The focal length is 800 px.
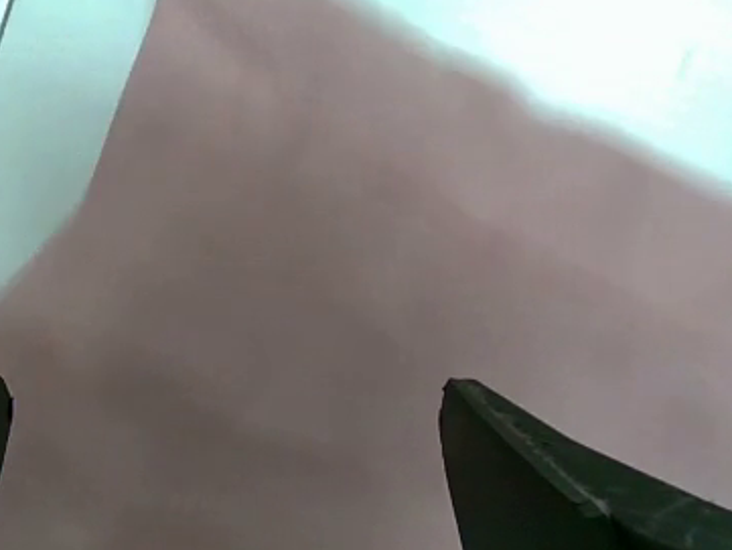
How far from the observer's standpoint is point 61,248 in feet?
0.66

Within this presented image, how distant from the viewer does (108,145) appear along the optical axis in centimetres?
19.5

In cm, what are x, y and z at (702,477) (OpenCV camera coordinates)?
(8.4, 5.1, 21.2)

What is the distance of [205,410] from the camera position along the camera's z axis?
0.690 ft

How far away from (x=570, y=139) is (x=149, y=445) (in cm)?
13.3

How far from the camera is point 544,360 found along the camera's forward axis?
20.6 cm

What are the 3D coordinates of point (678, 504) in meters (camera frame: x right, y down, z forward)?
(0.033, 0.025, 0.091)

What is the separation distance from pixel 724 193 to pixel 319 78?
97 millimetres

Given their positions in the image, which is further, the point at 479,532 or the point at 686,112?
the point at 686,112

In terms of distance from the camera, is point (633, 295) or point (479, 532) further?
point (633, 295)

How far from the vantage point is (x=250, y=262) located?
0.20 m

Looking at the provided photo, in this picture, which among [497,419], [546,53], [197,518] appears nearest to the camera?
[497,419]

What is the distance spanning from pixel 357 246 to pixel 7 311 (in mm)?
96

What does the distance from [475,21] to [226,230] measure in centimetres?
7.6

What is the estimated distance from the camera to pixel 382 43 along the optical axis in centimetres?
18.9

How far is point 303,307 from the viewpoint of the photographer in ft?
0.67

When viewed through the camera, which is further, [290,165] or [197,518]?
[197,518]

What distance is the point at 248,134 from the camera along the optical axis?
19.4 cm

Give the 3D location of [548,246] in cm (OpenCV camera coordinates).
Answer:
(4.3, -0.7, 20.0)

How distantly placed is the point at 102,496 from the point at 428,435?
0.306 feet

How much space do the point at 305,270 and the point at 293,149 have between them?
30 mm

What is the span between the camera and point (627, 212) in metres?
0.20

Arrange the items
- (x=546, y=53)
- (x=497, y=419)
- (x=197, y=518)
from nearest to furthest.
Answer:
(x=497, y=419) → (x=546, y=53) → (x=197, y=518)
